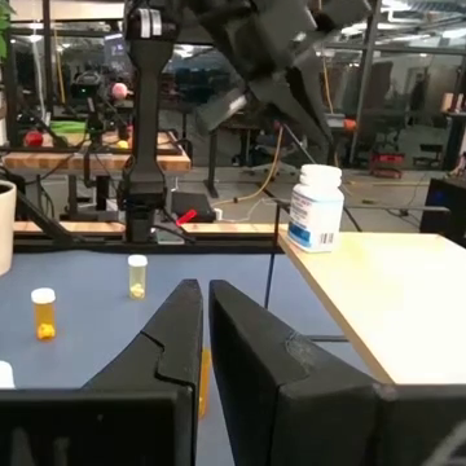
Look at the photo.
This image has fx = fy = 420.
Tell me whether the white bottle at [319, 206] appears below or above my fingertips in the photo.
above

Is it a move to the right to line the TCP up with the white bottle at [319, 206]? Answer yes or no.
yes

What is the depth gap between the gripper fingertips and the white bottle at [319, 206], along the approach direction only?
11.8 in

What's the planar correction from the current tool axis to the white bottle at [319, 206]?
right: 5.1 in, down: 2.7 in

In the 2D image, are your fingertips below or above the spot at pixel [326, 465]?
above

